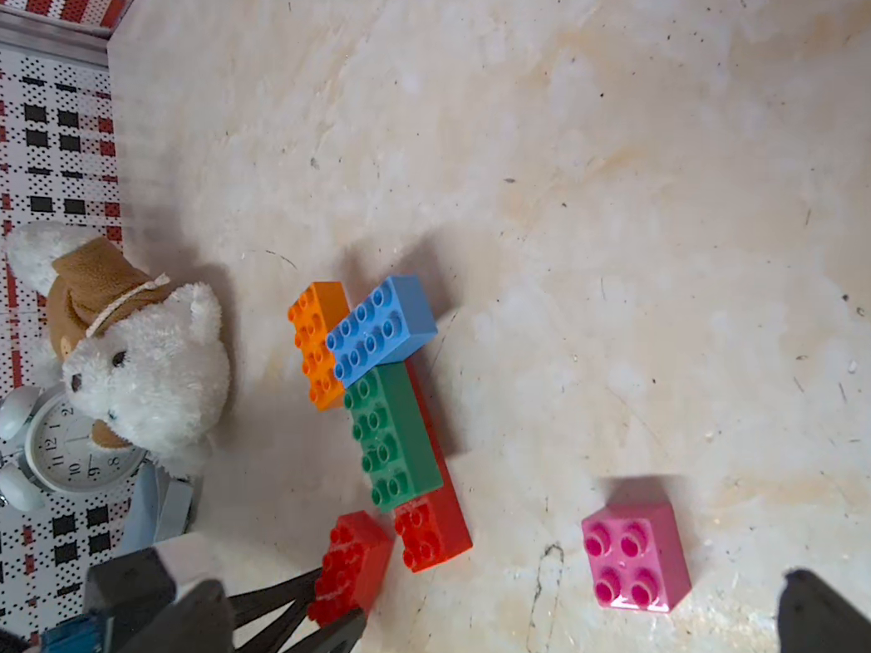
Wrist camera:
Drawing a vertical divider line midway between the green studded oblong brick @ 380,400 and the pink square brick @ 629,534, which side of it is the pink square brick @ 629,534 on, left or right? right
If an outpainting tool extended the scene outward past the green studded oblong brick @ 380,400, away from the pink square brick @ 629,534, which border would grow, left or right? left
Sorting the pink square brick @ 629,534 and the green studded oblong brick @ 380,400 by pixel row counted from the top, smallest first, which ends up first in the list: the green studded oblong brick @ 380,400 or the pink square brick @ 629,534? the green studded oblong brick
